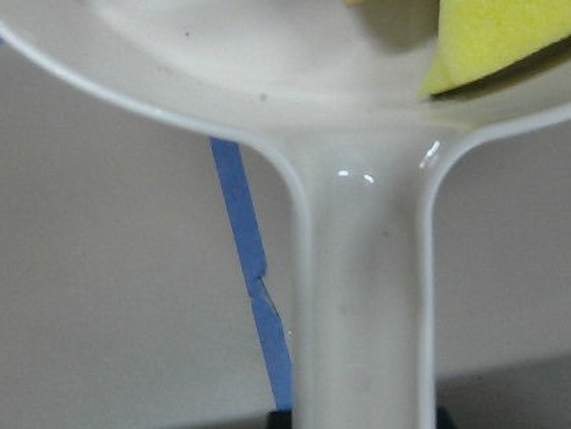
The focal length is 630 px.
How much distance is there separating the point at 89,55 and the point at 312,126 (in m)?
0.06

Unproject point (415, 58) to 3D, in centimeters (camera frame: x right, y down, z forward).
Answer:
(4.3, -5.1, 20.6)

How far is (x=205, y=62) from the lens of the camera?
8.12 inches

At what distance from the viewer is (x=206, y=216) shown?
23.8cm

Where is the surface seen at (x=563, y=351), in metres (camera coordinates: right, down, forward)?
(0.107, 0.053, 0.239)

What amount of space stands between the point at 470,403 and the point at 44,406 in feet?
0.55

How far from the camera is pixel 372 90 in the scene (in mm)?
207

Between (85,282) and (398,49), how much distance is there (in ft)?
0.47

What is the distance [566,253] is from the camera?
234 millimetres

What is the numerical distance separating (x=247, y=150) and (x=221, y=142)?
0.033ft

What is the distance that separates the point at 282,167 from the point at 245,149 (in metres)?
0.09

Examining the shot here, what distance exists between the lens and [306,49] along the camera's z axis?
20.8 cm

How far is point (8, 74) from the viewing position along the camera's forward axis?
0.767 ft

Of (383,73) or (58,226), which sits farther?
(58,226)

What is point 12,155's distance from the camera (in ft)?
0.78

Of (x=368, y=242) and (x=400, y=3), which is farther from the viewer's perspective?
(x=400, y=3)

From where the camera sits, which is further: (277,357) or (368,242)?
(277,357)

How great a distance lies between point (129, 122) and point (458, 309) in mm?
141

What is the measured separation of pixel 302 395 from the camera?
0.464 ft

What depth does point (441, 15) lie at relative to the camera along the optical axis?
0.607ft

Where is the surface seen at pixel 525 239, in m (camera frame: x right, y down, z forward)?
(0.090, 0.009, 0.234)

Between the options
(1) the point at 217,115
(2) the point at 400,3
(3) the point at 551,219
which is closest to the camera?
(1) the point at 217,115

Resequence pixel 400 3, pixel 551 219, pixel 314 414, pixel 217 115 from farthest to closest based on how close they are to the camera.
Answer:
1. pixel 551 219
2. pixel 400 3
3. pixel 217 115
4. pixel 314 414
